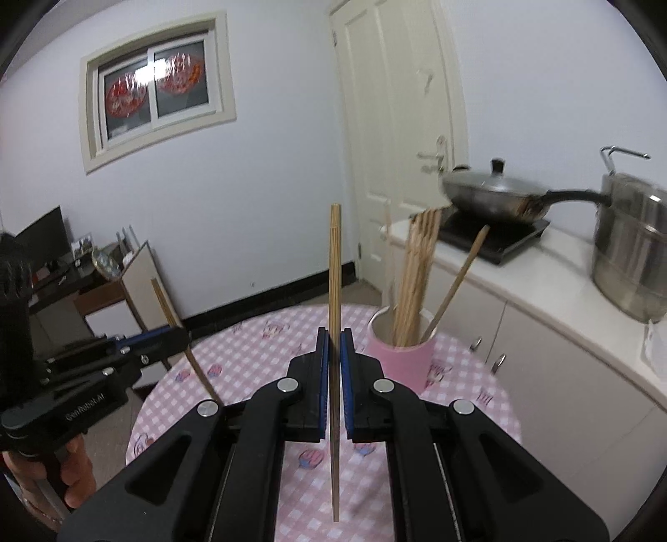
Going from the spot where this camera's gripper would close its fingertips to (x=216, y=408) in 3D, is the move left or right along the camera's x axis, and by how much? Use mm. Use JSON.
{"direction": "left", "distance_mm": 36}

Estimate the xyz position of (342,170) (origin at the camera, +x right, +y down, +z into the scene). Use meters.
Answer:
(0.070, -0.705, 1.706)

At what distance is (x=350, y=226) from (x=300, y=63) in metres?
1.244

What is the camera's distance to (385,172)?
1.343 m

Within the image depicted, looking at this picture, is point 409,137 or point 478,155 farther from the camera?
point 409,137

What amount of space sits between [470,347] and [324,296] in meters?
1.411

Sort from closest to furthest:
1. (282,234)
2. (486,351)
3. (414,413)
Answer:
(414,413) → (486,351) → (282,234)

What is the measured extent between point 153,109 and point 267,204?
104.1cm

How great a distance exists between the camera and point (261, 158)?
1.448 metres

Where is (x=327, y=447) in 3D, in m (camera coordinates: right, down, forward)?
(-0.006, 0.212, 0.260)

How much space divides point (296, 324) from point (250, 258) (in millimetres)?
1291

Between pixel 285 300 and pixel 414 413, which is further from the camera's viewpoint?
pixel 285 300

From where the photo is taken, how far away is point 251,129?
1347mm

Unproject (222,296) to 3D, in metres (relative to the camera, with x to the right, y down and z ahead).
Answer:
(-0.762, 0.169, 1.678)

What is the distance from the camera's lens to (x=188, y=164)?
1267 millimetres

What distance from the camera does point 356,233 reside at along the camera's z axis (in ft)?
6.098

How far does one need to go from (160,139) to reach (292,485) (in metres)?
1.681

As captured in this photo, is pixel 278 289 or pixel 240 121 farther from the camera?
pixel 278 289

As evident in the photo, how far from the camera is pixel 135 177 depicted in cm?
113.7

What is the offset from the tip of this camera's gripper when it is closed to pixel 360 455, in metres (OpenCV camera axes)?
(0.032, 0.178, 0.116)

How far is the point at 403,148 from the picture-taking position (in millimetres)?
1139

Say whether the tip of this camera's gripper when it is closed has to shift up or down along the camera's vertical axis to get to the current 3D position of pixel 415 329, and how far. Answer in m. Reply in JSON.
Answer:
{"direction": "down", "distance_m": 0.037}

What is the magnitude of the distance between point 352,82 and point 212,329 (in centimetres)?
186.6

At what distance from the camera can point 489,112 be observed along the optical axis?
0.651 m

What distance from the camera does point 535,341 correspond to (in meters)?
0.332

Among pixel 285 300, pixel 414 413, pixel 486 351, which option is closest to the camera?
pixel 414 413

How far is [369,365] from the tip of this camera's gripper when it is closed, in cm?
3.7
